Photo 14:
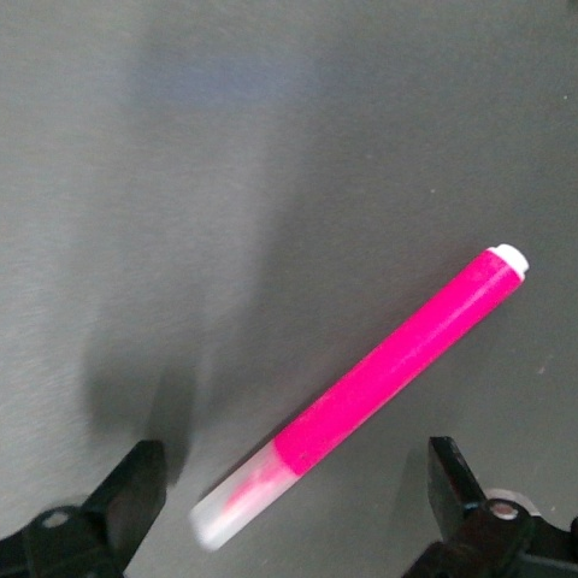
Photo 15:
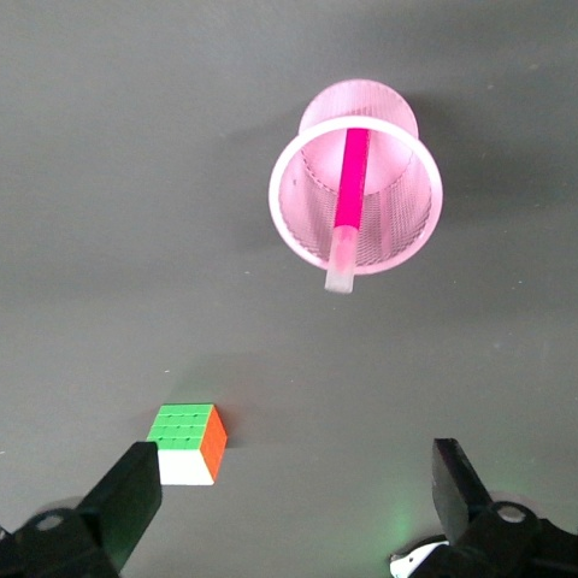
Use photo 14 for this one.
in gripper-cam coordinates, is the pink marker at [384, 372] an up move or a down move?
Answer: Up
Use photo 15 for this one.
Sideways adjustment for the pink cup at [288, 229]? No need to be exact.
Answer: Left 1cm
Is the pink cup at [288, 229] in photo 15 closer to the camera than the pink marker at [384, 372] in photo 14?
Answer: No
